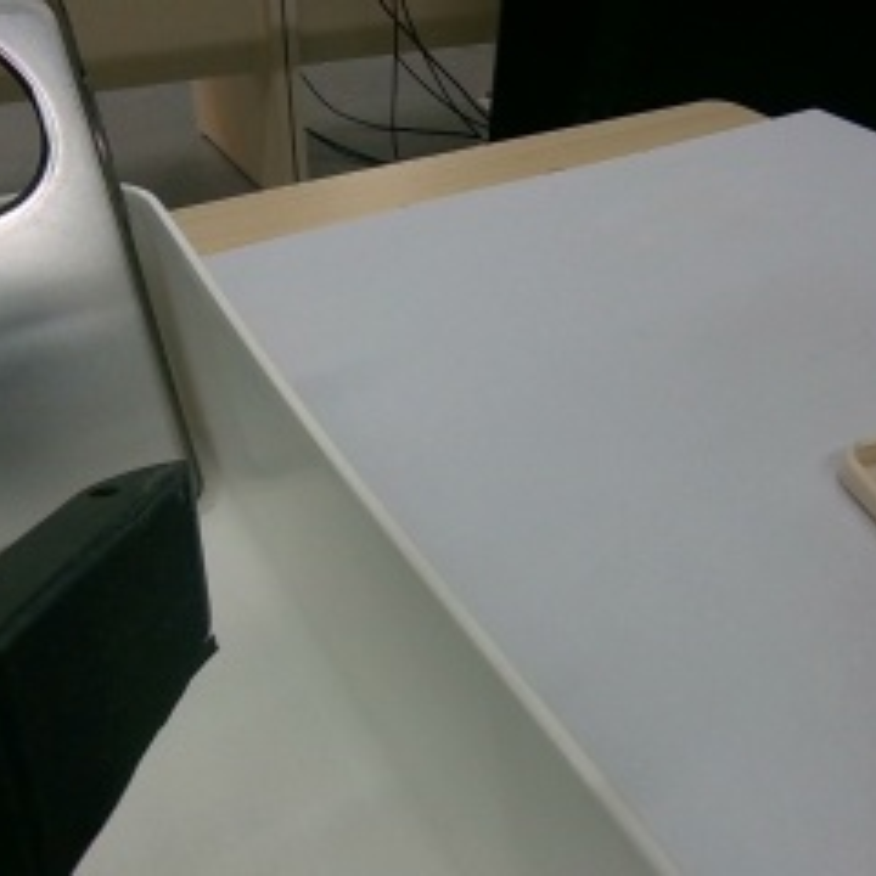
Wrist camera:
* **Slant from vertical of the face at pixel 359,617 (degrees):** 1°
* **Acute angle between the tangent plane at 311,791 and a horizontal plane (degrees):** 1°
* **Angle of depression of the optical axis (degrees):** 42°
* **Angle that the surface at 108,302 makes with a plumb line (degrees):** 27°
